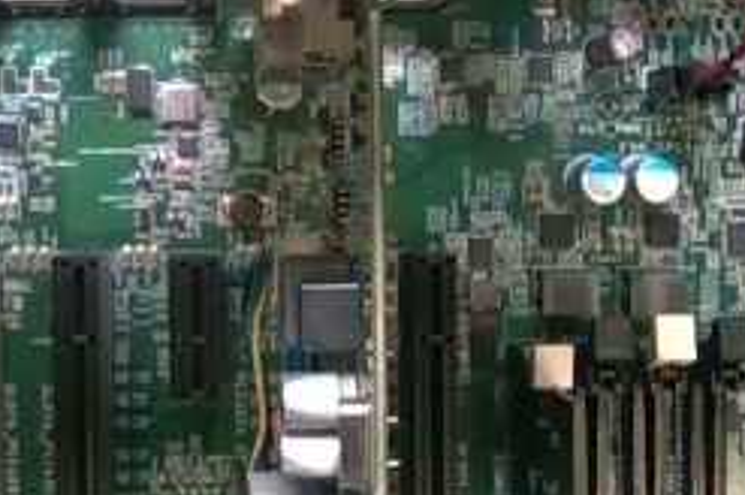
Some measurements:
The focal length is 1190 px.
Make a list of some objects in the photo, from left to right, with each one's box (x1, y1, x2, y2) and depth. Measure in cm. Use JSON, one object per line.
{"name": "black memory slot", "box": [166, 254, 229, 398], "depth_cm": 20.8}
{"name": "silver capacitor", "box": [582, 24, 645, 69], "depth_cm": 20.2}

